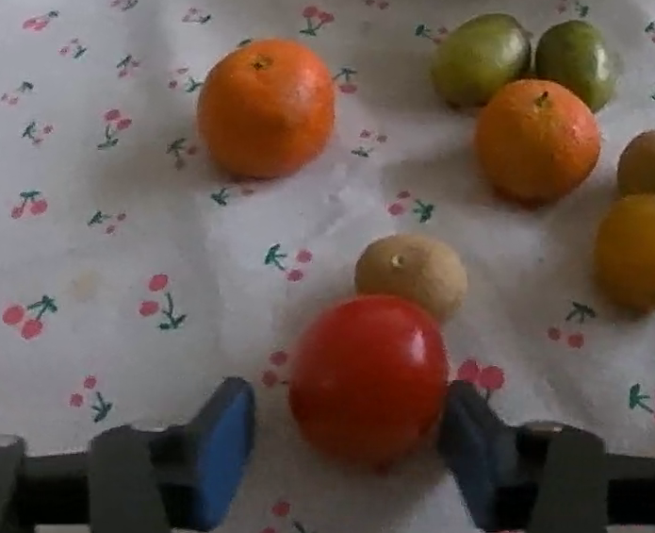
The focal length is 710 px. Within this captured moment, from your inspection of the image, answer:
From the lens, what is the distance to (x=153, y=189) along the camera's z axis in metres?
0.218

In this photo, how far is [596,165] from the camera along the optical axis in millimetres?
208

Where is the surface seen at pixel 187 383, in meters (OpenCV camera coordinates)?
(-0.037, 0.031, 0.179)

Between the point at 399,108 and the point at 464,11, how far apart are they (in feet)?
0.200

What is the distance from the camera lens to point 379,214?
203 millimetres

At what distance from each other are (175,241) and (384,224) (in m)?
0.062

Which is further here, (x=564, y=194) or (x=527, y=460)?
(x=564, y=194)

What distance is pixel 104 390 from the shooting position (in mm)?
180

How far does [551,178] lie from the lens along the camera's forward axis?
191mm

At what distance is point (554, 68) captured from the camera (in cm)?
21.3

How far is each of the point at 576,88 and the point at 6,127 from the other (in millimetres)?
206

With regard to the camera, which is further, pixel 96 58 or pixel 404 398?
pixel 96 58

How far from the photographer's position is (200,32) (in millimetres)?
260

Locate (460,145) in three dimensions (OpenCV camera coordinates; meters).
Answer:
(0.042, -0.038, 0.217)

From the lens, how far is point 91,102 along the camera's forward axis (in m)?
0.247

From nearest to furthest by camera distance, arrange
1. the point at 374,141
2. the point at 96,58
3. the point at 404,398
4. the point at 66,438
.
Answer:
the point at 404,398 → the point at 66,438 → the point at 374,141 → the point at 96,58

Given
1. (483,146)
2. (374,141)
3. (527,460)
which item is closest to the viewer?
(527,460)

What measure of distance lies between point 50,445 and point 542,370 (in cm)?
12.9

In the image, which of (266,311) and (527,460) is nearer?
(527,460)

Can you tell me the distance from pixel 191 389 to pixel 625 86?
177 mm

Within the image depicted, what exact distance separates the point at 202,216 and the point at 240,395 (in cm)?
8.5

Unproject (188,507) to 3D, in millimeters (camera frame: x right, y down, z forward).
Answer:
(-21, 37, 102)

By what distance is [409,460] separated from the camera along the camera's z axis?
162 millimetres
